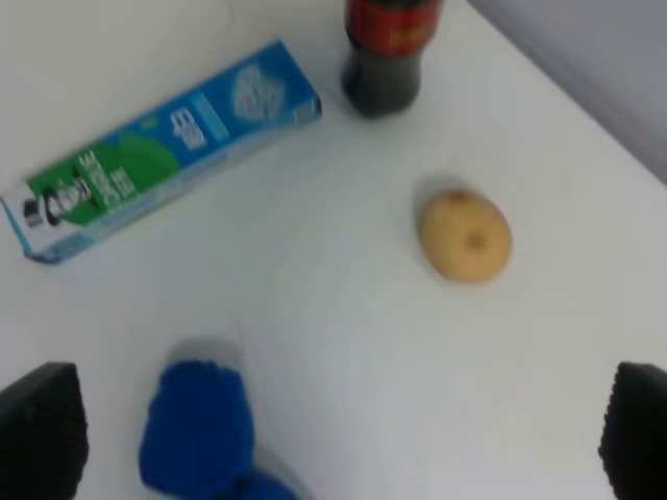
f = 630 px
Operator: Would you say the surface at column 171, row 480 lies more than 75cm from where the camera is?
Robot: No.
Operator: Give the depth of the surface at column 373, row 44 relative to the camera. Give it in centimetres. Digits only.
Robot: 41.5
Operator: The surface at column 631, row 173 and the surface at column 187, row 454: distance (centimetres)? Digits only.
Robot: 39.8
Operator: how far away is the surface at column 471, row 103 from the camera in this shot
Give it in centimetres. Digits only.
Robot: 52.7
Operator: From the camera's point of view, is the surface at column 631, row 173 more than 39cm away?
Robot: Yes.
